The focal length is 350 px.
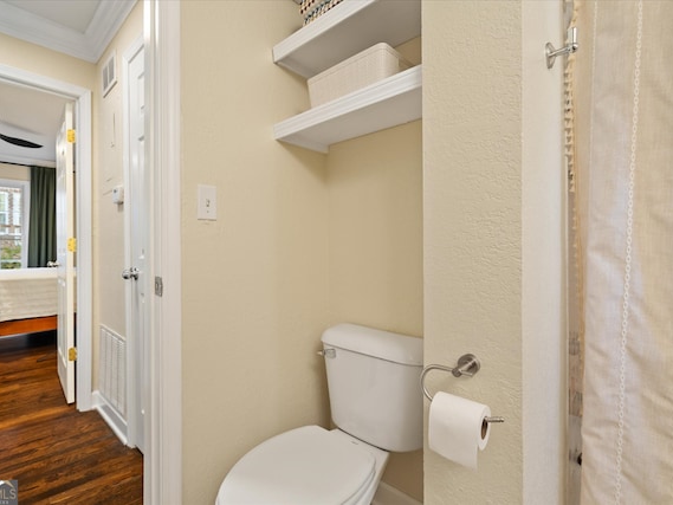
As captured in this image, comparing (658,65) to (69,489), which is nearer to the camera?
(658,65)

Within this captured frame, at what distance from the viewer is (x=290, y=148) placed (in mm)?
1389

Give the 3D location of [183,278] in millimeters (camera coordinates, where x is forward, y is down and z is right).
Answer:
(1069, 81, -476)

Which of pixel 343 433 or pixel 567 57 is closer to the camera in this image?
pixel 567 57

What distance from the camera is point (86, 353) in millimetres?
2183

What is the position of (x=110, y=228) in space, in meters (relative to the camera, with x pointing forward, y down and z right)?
(2.01, -0.14, -1.34)

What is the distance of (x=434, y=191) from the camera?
86 centimetres

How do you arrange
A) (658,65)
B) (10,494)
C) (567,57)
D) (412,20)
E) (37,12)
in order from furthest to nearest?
(37,12) > (10,494) > (412,20) > (567,57) > (658,65)

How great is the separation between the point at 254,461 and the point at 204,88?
118 cm

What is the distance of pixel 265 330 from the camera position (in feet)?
4.26

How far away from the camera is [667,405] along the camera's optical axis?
0.75 meters

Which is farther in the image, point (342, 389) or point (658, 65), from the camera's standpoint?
point (342, 389)

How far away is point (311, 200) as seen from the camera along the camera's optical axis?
1.48 metres

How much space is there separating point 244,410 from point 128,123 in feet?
5.00

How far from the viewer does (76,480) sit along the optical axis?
1.53m

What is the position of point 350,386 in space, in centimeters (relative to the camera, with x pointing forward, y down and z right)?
(123, 47, 5)

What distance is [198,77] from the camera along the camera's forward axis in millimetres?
1116

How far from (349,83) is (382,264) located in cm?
65

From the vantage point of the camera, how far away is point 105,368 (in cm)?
208

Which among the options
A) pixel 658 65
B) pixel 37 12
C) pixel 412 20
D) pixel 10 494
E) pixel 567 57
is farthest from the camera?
pixel 37 12

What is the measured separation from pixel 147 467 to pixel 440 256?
1130mm

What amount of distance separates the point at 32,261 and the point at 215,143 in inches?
207

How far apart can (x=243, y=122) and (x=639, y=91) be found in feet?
3.55
